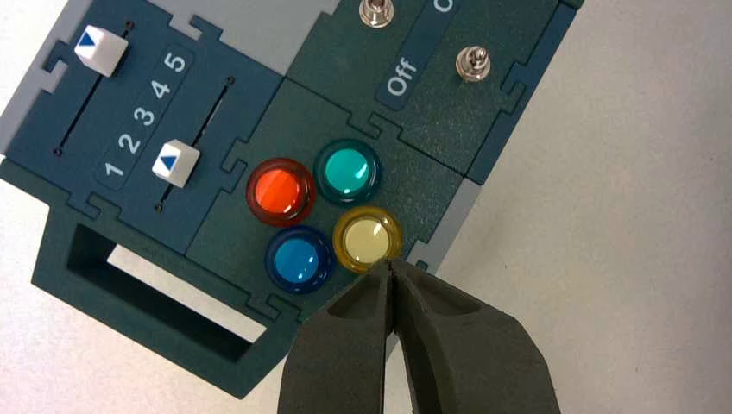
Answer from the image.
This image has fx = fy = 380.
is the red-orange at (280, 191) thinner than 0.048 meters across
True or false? true
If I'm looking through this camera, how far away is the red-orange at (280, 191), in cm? Estimated at 17.3 centimeters.
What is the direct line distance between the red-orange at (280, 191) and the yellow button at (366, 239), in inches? Best guess: 1.8 inches.
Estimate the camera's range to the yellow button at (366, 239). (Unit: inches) About 6.8 inches from the camera.
